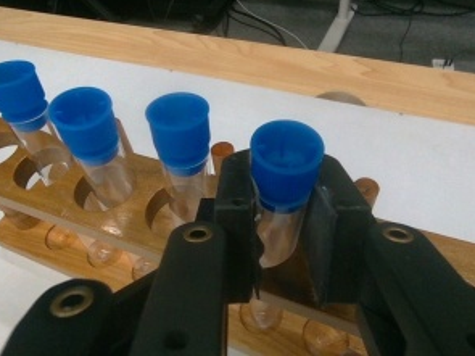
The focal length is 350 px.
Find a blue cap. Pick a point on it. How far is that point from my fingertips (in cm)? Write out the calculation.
Where the fingertips would meet: at (270, 182), depth ~ 11.2 cm
Blue cap: at (287, 144), depth ~ 7.0 cm
Ahead = object depth - fingertip depth = 7.0 - 11.2 = -4.2 cm
Right of the fingertips ~ 0.0 cm
Down from the fingertips ~ -1.0 cm
Total distance = sqrt(ahead**2 + right**2 + down**2) = sqrt((-4.2)**2 + 0.0**2 + (-1.0)**2) = 4.3 cm
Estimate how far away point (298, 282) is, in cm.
8.6
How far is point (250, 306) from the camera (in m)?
0.161
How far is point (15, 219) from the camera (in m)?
0.195
